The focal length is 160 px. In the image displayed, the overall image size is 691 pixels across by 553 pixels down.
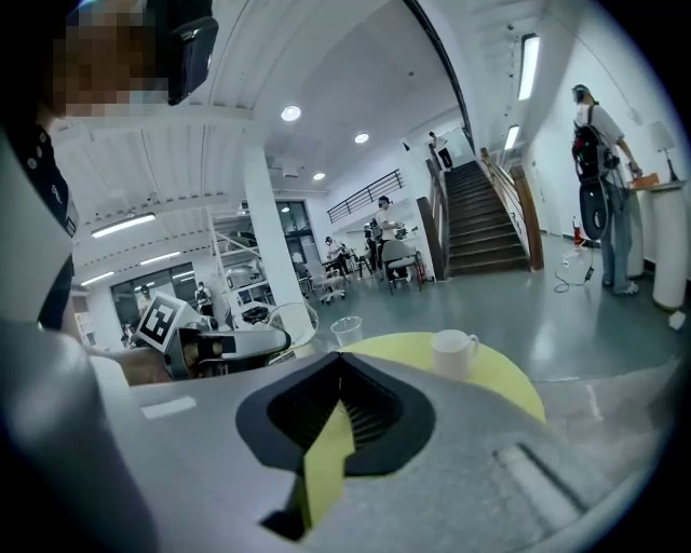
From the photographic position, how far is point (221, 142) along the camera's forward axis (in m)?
1.407

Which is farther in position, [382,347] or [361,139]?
[361,139]

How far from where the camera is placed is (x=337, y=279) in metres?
3.001

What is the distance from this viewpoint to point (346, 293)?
339.5 centimetres

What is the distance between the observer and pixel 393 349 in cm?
46.8

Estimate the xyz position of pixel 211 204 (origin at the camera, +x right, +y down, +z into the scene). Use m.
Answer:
(-2.402, -1.261, 2.380)

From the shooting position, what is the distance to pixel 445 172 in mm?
4529

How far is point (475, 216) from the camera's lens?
2.511 m

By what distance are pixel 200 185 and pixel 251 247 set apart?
1764 millimetres

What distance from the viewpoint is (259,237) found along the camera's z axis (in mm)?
1604

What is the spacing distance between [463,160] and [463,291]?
5.900 m

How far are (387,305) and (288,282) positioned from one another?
4.166 feet

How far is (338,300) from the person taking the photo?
300.1cm

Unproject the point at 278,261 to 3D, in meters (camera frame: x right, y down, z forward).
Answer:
(-0.689, -0.125, 1.677)

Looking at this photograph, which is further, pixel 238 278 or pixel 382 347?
pixel 238 278

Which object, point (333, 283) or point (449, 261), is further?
point (333, 283)

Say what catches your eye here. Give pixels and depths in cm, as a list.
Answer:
- white mug [455,353]: 25.6 cm

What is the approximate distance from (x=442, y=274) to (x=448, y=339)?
7.446 ft
